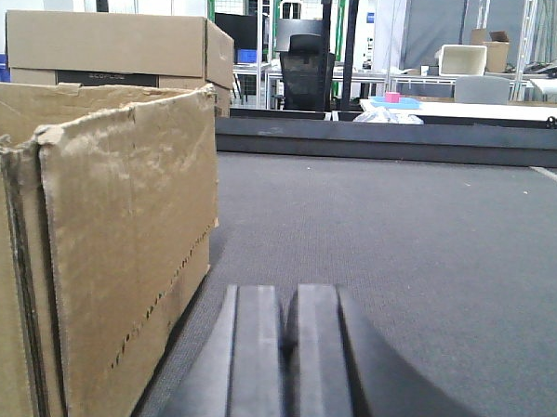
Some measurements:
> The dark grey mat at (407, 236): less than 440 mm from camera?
No
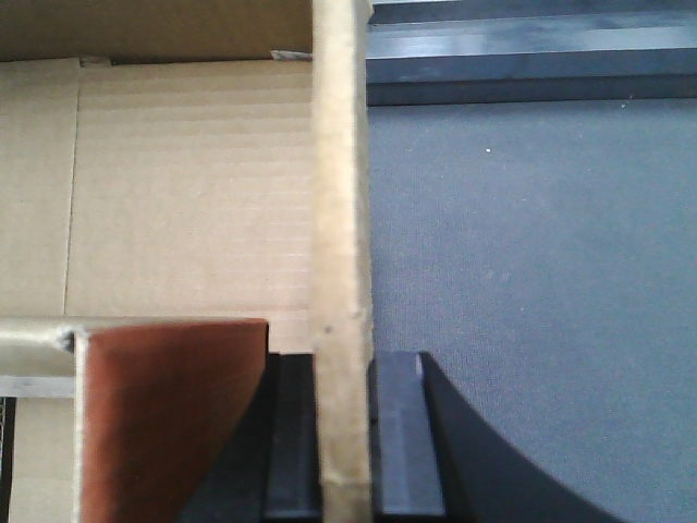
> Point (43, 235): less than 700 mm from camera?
Yes
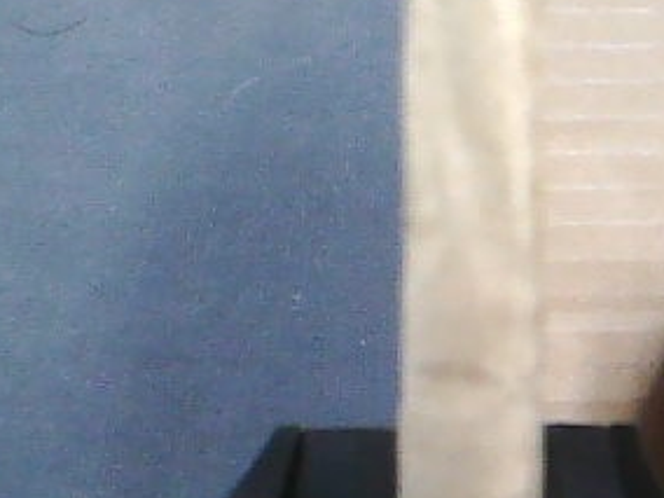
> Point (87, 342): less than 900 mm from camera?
Yes
